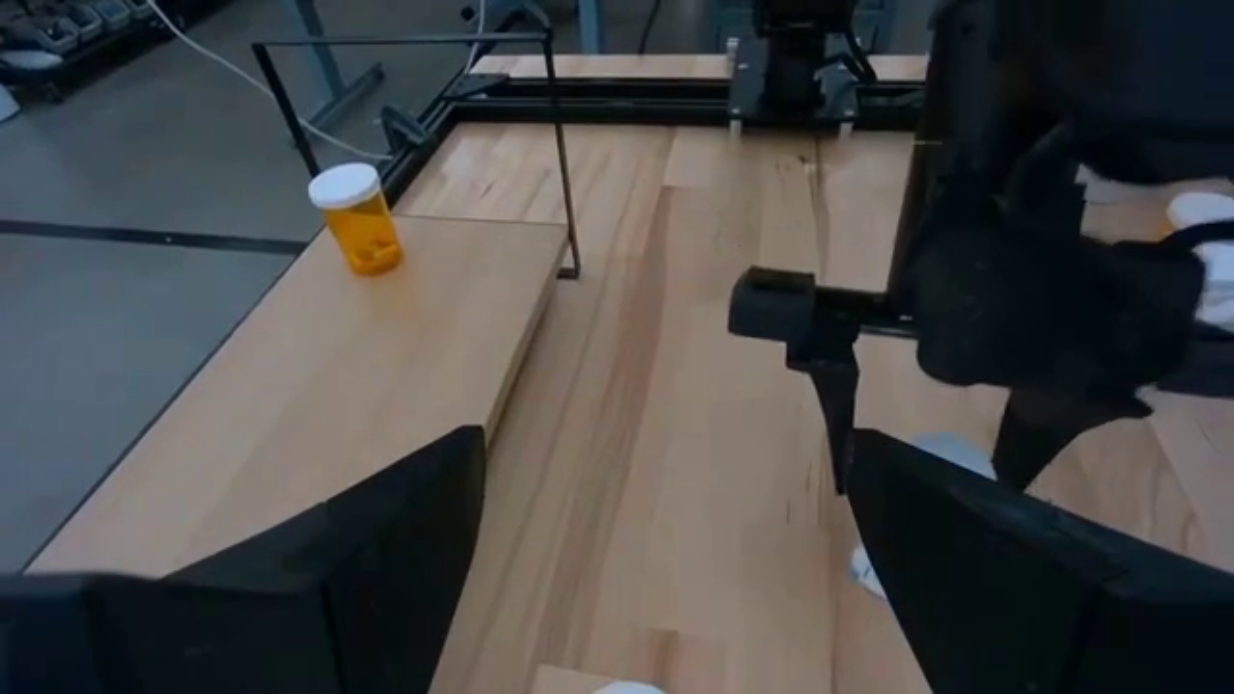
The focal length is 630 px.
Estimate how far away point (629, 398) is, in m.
0.41
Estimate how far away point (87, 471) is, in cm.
144.2
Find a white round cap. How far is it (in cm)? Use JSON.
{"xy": [344, 184], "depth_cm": 40.2}
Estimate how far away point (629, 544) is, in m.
0.34
